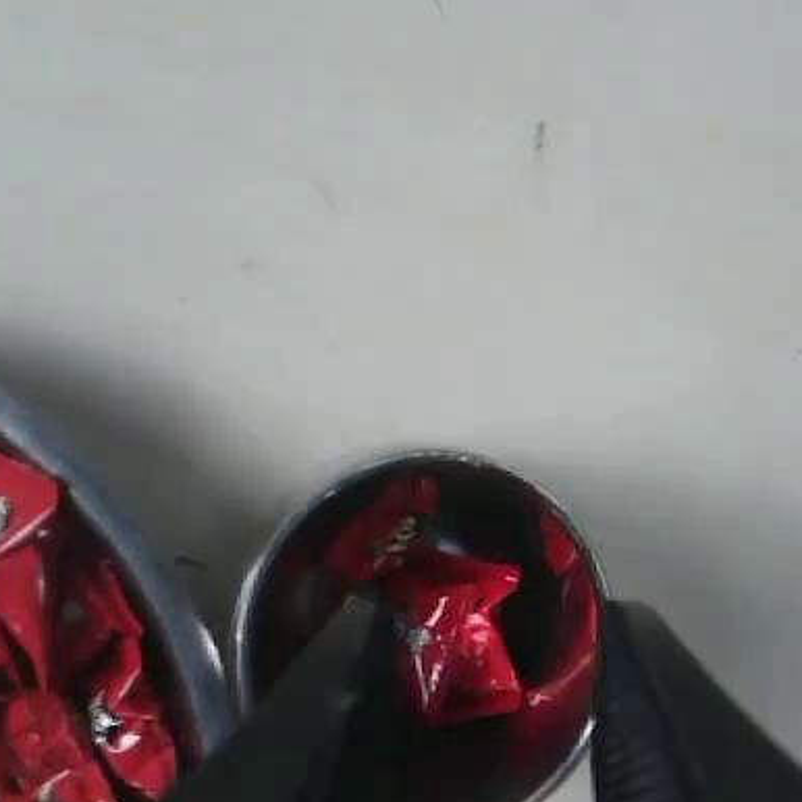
- alignment offset from the tool axis to the steel bowl at (190, 680): left: 0.062 metres, then down: 0.053 metres
- end effector approach offset of the steel bowl at (190, 680): 0.075 metres
